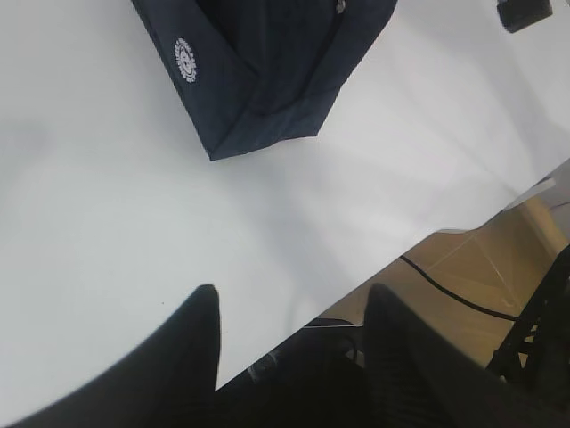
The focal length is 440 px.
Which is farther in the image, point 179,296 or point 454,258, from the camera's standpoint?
point 454,258

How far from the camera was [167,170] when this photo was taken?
0.41 metres

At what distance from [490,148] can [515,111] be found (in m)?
0.07

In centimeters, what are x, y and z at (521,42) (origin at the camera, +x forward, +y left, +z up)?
(59.4, -31.7, 21.1)

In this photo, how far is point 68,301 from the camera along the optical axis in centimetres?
35.7

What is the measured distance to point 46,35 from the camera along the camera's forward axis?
1.375 ft

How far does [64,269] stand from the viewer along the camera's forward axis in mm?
363

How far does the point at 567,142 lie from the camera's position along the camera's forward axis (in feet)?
1.84

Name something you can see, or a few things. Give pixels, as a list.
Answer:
- white round logo (185, 60)

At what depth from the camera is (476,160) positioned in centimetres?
51.3

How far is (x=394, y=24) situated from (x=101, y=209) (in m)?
0.40

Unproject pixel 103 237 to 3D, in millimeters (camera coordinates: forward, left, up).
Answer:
(378, 156, -33)

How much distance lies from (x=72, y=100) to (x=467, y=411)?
427mm

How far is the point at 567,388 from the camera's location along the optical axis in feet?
1.56

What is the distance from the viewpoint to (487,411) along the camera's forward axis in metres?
0.06

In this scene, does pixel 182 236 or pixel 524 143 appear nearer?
pixel 182 236

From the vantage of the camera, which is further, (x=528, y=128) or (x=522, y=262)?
(x=522, y=262)

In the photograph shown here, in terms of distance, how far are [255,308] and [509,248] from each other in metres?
1.30
